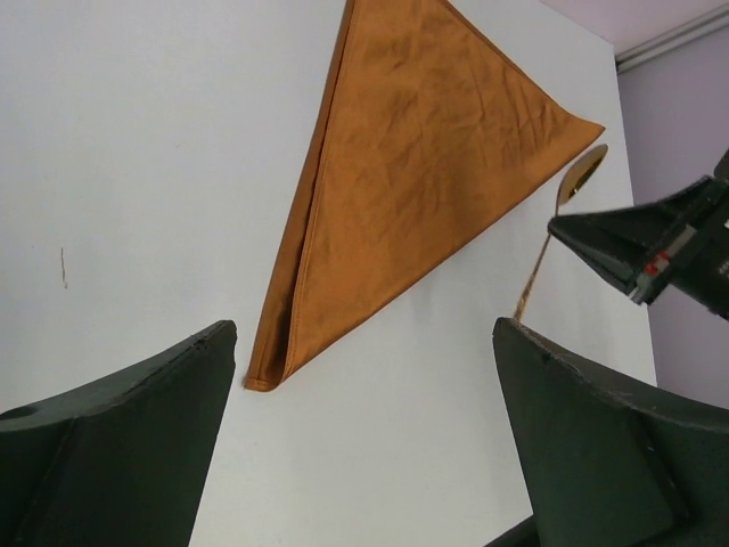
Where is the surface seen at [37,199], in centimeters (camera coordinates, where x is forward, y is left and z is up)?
(26.8, 20.2, 4.7)

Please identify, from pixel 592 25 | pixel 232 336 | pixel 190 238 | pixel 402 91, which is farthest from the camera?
pixel 592 25

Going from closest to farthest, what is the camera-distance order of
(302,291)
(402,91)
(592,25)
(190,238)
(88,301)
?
(88,301) → (190,238) → (302,291) → (402,91) → (592,25)

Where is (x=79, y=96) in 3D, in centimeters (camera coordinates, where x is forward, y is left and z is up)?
(28.7, 18.8, 11.8)

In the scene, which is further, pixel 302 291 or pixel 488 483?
pixel 488 483

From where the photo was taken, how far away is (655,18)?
0.74 m

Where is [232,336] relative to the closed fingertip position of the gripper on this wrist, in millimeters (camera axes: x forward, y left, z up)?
(1, 44, -3)

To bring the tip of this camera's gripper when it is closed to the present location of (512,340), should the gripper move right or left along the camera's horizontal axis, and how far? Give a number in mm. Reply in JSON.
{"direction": "right", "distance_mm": 44}

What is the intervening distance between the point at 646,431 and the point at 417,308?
1.250 feet

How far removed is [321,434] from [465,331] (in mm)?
201

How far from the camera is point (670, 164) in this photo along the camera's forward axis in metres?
0.81

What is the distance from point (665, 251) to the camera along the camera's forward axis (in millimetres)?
327

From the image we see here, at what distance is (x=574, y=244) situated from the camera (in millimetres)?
375

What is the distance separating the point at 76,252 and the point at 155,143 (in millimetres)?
93

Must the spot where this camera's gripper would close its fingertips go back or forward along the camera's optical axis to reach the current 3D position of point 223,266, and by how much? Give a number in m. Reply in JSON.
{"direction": "forward", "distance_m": 0.185}

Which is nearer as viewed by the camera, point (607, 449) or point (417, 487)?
point (607, 449)

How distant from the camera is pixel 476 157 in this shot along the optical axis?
527 mm

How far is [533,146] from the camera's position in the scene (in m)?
0.61

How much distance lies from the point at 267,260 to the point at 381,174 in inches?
5.85

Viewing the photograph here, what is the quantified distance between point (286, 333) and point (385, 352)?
0.11 m

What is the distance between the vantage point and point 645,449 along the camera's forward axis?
0.225 feet

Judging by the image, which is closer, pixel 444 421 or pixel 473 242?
pixel 444 421

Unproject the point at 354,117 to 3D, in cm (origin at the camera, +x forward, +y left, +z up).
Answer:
(42.1, 1.3, 15.1)

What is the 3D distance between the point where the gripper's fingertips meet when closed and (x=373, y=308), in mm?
261

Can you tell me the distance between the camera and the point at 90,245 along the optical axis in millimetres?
283

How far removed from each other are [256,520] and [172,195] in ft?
0.81

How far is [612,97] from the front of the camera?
782 mm
